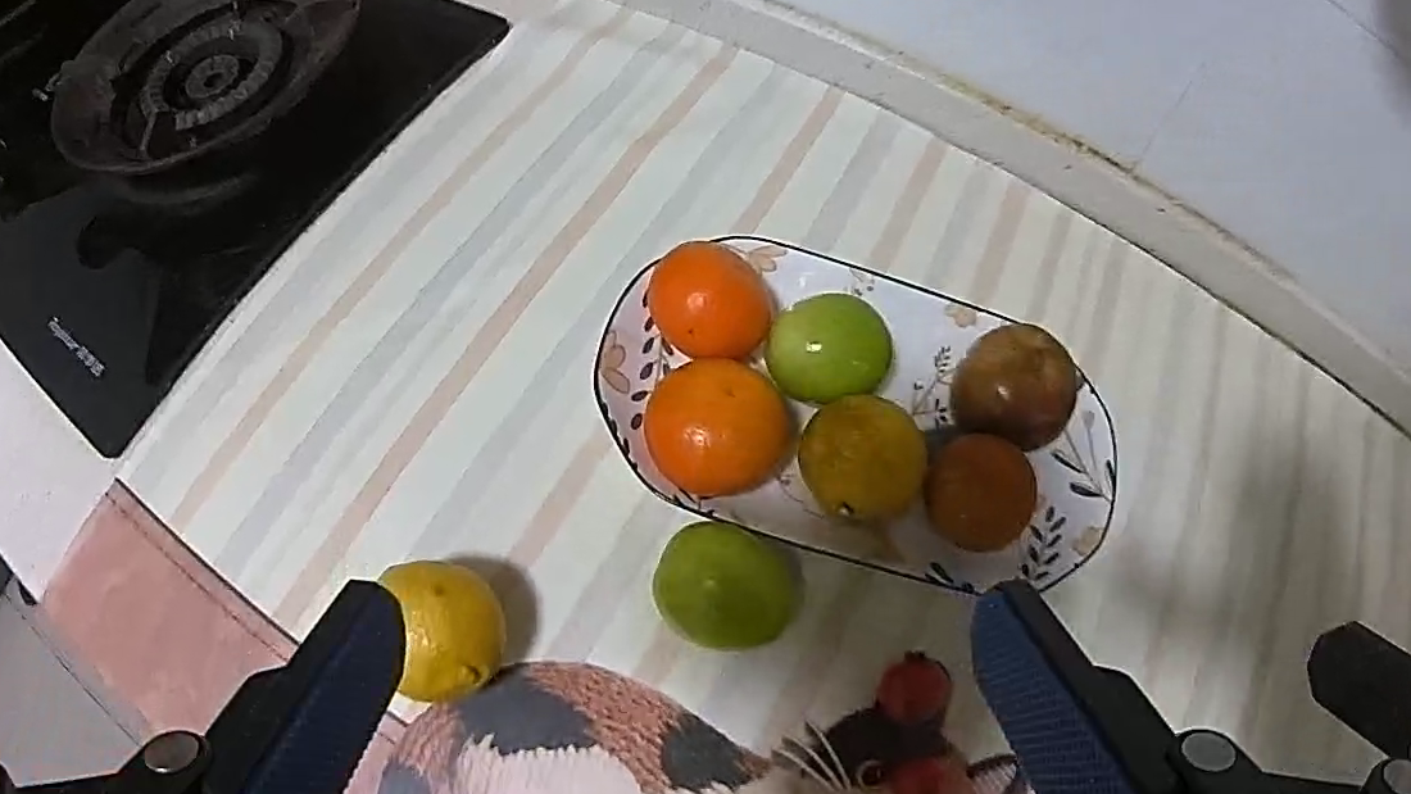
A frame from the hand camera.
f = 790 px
If the wrist camera were rolled a full turn about its viewing axis before the shot, which side of the yellow lemon would the green apple appear on, right or left? -> right
From the camera's own point of view, is the yellow lemon toward its left or right? -> left
